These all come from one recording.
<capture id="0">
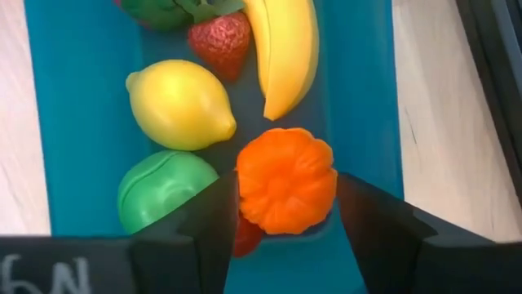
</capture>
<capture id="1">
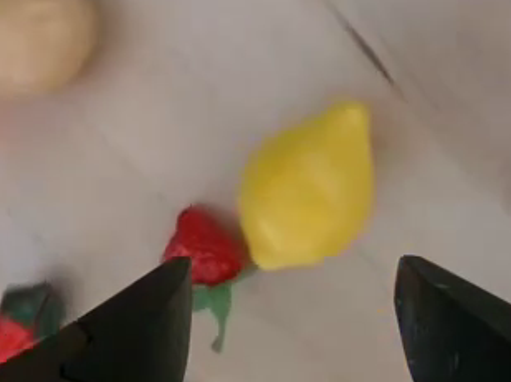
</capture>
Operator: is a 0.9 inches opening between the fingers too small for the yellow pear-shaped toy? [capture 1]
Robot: yes
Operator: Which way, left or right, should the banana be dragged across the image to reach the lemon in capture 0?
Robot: left
